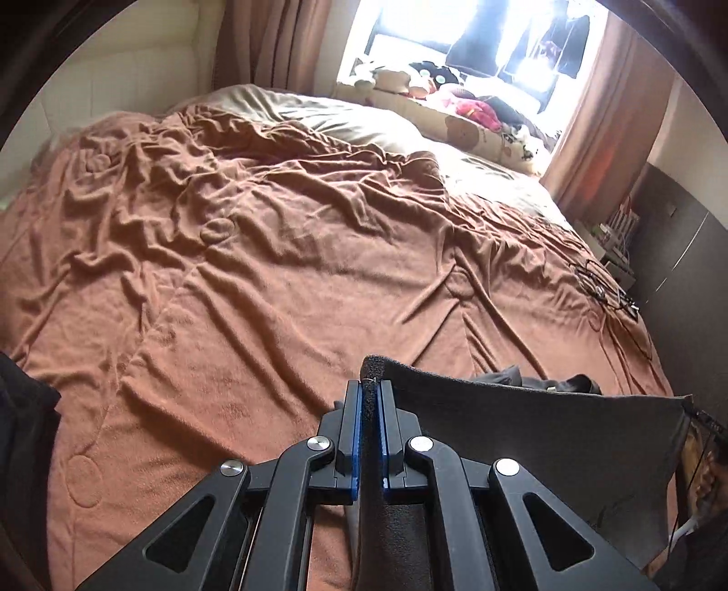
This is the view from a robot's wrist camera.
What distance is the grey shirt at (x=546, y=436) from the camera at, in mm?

141 mm

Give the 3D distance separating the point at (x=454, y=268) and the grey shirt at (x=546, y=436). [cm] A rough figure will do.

34 cm

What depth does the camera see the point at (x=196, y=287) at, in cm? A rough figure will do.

30 cm

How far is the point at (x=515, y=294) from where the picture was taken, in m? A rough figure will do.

0.46 m

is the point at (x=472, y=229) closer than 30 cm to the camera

no

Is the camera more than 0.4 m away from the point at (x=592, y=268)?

yes

